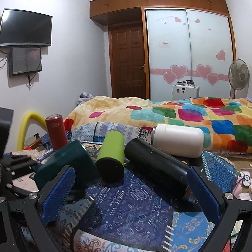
Seen from the camera, which is farther off, the surface at 225,91 or the white bottle near 177,138?
=> surface at 225,91
Depth of the red bottle near 56,132 from the viewer? Give it in inches. Leave out the unit.
=> 14.8
Along the viewing direction, how far away is the surface at 114,206? Give it in inches. Leave out the unit.
=> 8.3
